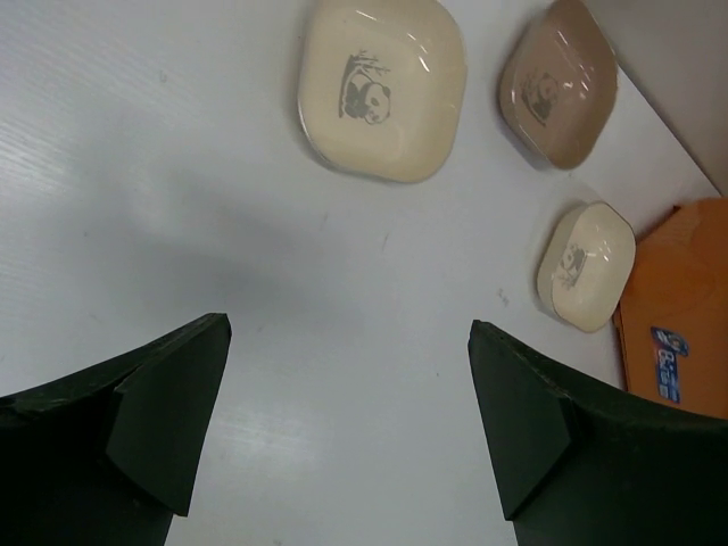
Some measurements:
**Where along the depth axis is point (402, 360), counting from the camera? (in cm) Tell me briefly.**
The camera is 44.4 centimeters from point (402, 360).

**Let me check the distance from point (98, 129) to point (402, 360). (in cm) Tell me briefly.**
I get 31.7 centimeters.

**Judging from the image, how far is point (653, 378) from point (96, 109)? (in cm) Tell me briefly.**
Just about 68.7 centimeters.

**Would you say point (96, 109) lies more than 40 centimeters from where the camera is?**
Nope.

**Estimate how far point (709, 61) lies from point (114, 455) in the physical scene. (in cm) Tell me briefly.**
~63.1 centimeters

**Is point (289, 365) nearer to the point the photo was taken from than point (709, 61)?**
Yep.

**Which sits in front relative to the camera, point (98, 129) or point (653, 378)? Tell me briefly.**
It's point (98, 129).

